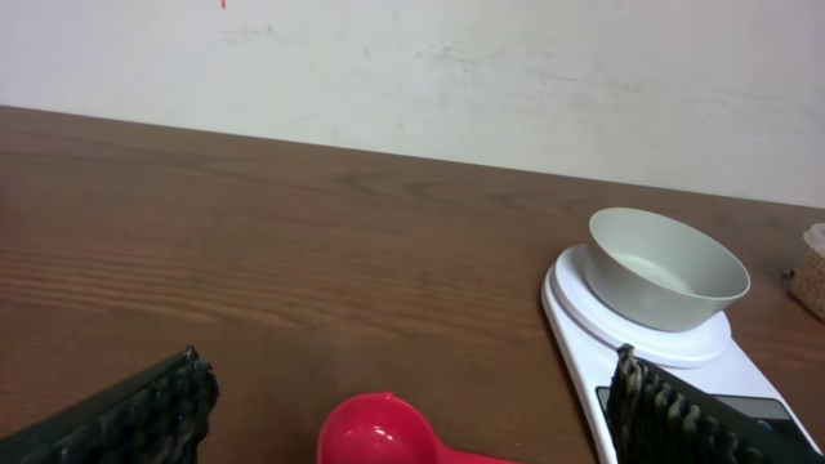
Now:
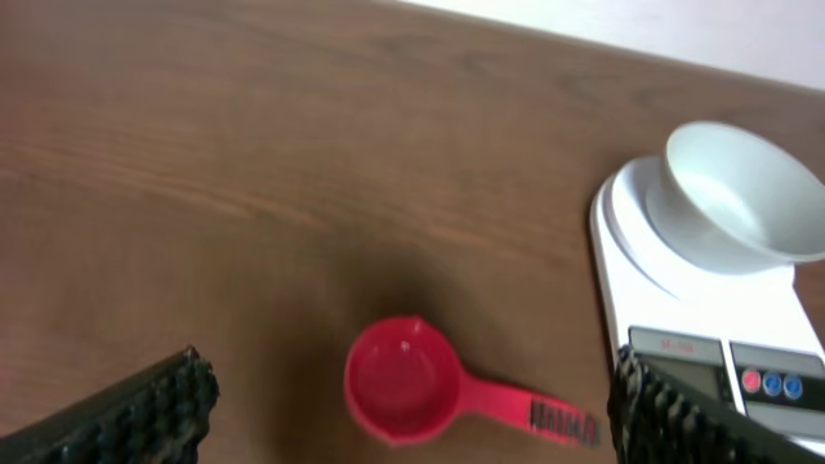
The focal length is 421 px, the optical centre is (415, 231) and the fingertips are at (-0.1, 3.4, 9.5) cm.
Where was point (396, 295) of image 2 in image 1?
[365, 383]
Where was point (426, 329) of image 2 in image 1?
[396, 402]
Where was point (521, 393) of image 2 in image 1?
[500, 460]
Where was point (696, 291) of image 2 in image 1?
[652, 350]
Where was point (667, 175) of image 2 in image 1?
[595, 250]
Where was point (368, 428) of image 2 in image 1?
out of view
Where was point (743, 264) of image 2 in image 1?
[686, 319]
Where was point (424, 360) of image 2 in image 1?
[398, 435]
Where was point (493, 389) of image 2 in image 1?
[471, 457]
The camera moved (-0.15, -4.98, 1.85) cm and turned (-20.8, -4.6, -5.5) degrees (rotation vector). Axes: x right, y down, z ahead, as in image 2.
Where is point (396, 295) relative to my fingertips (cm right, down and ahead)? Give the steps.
Match in image 1: (365, 383)
Lens distortion: small
Corrected for the turn = (365, 383) rotated by (20.8, 4.6, 5.5) degrees = (395, 220)
Shift in y = 220 - 295 = -75 px
Pixels from centre = 220 - 231 = -11 px
Depth = (focal length · move down - pixels from centre · move ahead) / shift = (421 · (-4.98) - (-11) · 1.85) / (-75) = (-2096.58 - (-20.35)) / (-75) = -2076.23 / (-75) = 27.7 cm
Right of the camera = (x - centre x) · depth / focal length = (396 - 415) · 27.7 / 421 = -1.3 cm
Down from the camera = (y - centre y) · depth / focal length = (295 - 231) · 27.7 / 421 = 4.2 cm
Offset = (right, down, depth) - fingertips = (-1.3, 4.2, 27.7) - (-0.1, 3.4, 9.5) = (-1.2, 0.8, 18.2) cm
Between the fingers? no
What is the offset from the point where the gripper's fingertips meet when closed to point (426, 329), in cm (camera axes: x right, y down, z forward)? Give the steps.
Match in image 1: (396, 402)
Lens distortion: small
Corrected for the turn = (396, 402) rotated by (20.8, 4.6, 5.5) degrees = (422, 240)
Shift in y = 240 - 329 = -89 px
Pixels from centre = 240 - 231 = 9 px
Depth = (focal length · move down - pixels from centre · move ahead) / shift = (421 · (-4.98) - 9 · 1.85) / (-89) = (-2096.58 - 16.65) / (-89) = -2113.23 / (-89) = 23.7 cm
Right of the camera = (x - centre x) · depth / focal length = (426 - 415) · 23.7 / 421 = 0.6 cm
Down from the camera = (y - centre y) · depth / focal length = (329 - 231) · 23.7 / 421 = 5.5 cm
Offset = (right, down, depth) - fingertips = (0.6, 5.5, 23.7) - (-0.1, 3.4, 9.5) = (0.7, 2.1, 14.2) cm
Between the fingers? no
